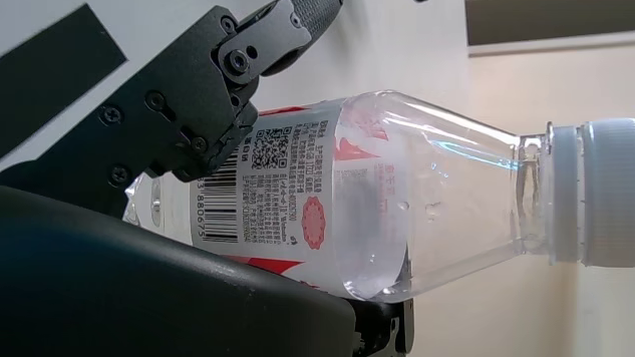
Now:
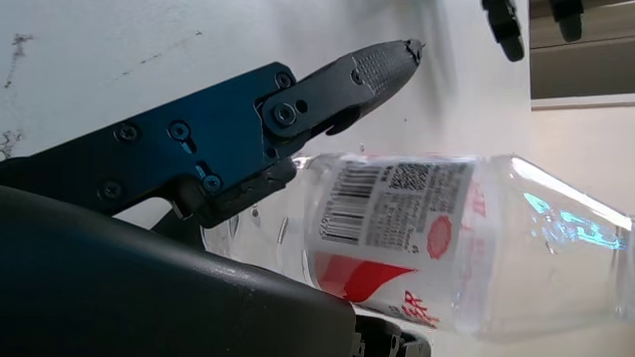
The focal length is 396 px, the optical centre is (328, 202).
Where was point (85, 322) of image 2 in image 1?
on the gripper
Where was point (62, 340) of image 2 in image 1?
on the gripper
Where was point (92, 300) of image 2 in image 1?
on the gripper
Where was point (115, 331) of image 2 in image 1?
on the gripper
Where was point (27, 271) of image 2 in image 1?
on the gripper
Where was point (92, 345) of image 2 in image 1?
on the gripper
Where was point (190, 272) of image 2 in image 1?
on the gripper
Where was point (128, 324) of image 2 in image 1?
on the gripper
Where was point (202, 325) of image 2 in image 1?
on the gripper
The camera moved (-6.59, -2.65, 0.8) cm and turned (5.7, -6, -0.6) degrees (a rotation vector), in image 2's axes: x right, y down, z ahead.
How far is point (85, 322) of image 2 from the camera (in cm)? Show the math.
Same point in image 1: it moves with the camera, so can't triangulate
Depth by eye ≈ 5.0 cm
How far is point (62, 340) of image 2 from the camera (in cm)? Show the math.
Same point in image 1: it moves with the camera, so can't triangulate
Depth by eye ≈ 4.9 cm
